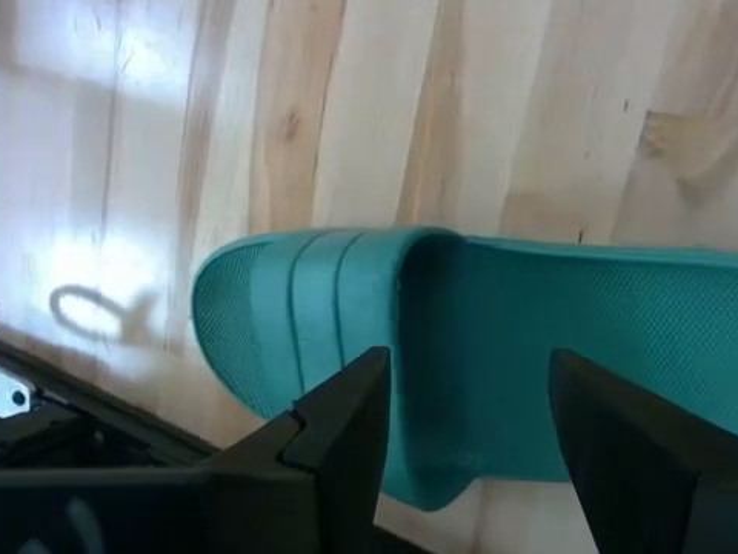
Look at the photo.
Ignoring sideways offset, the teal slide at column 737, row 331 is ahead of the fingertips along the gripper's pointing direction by 5.0 centimetres.
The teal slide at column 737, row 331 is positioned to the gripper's right.
